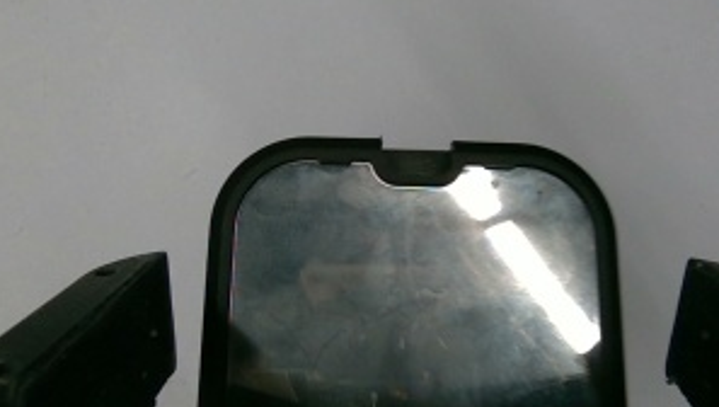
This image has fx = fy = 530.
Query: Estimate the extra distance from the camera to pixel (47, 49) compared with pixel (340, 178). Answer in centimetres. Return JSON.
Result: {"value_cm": 10.4}
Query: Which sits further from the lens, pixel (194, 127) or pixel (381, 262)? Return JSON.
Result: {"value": "pixel (194, 127)"}
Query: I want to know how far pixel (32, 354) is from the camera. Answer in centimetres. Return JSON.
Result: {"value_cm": 6.1}
